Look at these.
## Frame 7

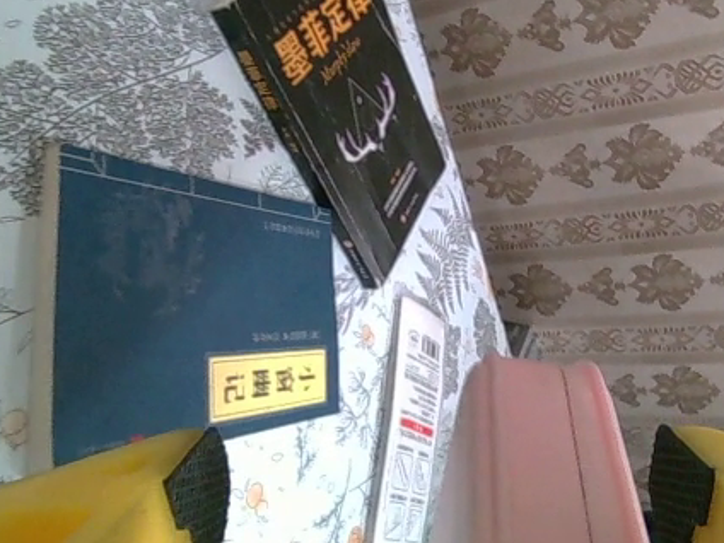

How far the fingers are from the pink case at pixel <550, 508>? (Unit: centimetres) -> 2.5 cm
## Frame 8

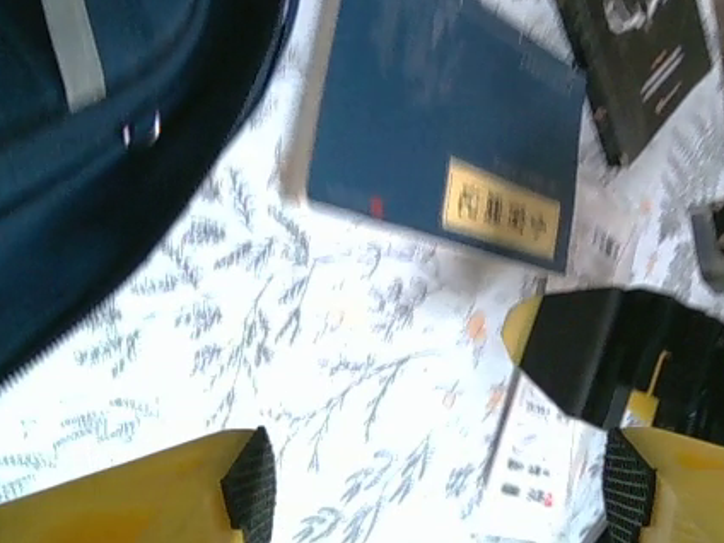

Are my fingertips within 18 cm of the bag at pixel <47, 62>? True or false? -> true
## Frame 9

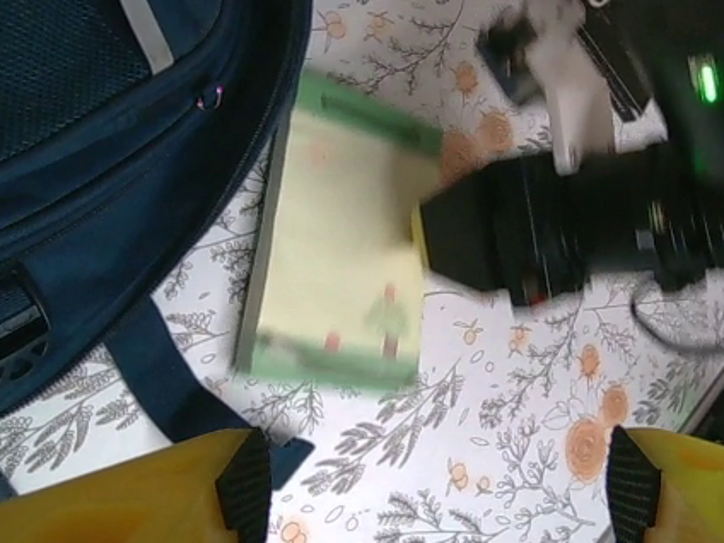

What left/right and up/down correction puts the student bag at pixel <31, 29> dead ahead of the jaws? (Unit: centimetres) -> left 11.3 cm, up 3.8 cm
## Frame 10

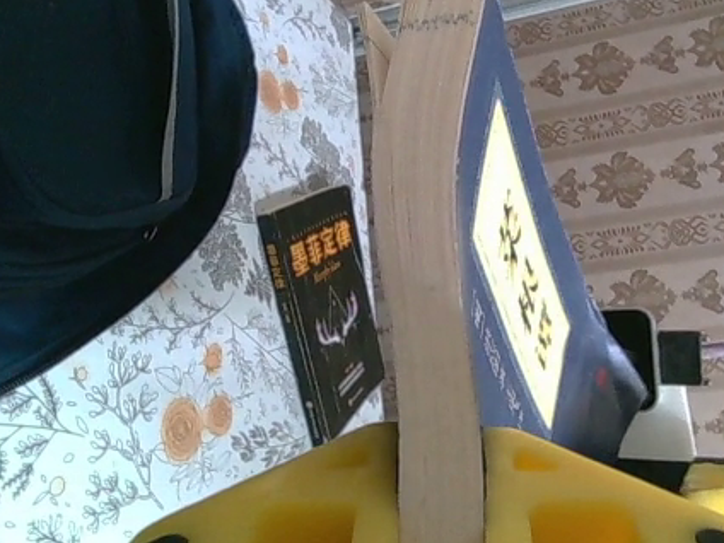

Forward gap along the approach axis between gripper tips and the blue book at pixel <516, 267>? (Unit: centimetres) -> 4.4 cm
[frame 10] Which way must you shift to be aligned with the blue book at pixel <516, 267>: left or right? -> right
